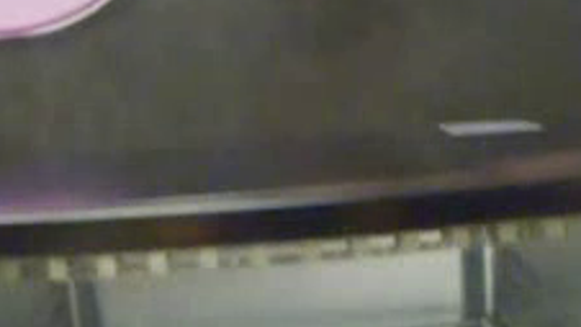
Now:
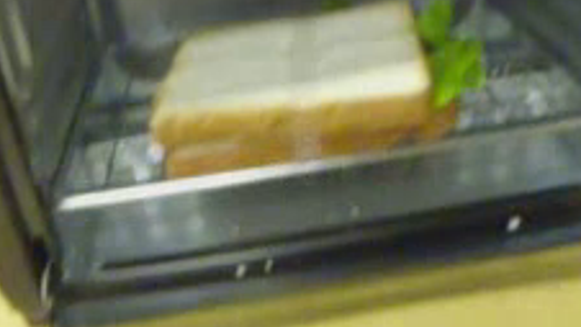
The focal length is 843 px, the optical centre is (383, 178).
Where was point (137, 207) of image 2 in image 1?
out of view
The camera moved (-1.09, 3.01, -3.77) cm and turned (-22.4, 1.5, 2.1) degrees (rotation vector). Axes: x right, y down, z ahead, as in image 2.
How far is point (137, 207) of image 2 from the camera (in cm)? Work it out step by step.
In image 1: out of view, so can't triangulate
Estimated depth ≈ 35.0 cm
